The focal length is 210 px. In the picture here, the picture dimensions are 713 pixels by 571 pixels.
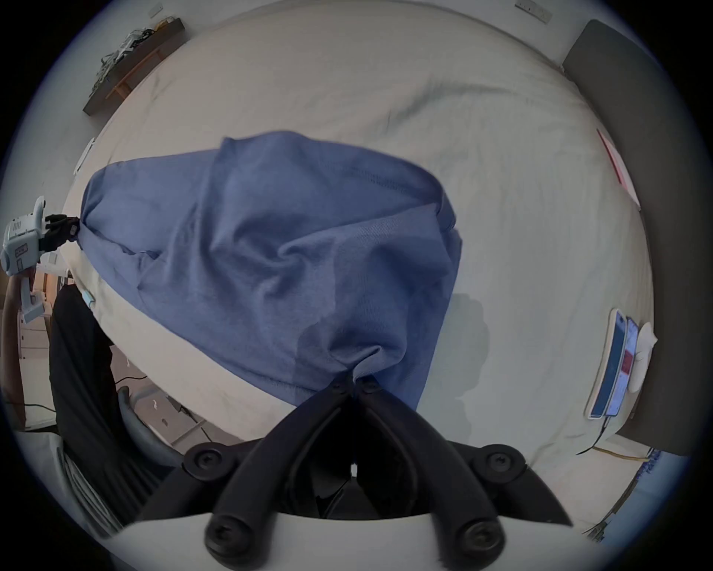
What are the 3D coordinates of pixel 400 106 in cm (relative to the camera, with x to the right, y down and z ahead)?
(4.6, -18.9, 16.6)

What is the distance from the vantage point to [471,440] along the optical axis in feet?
0.48

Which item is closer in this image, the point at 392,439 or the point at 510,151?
the point at 392,439

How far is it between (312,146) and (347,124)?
0.04 meters

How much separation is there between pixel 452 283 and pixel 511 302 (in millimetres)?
63

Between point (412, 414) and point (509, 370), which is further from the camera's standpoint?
point (509, 370)

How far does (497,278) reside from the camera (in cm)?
15.1

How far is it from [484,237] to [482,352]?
0.10m

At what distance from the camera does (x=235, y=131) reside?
167 mm

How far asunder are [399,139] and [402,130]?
15 millimetres

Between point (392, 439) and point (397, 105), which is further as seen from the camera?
point (397, 105)

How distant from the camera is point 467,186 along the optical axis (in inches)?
6.17

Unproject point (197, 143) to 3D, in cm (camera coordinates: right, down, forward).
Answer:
(-19.6, -17.4, 16.9)

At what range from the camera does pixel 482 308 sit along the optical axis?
150mm

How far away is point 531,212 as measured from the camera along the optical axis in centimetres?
15.4

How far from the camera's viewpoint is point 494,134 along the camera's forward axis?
164 mm

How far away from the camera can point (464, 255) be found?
154 millimetres

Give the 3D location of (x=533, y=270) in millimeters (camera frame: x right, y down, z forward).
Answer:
(164, -14, 150)

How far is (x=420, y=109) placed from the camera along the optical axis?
0.17m

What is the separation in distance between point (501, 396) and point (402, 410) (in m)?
0.15
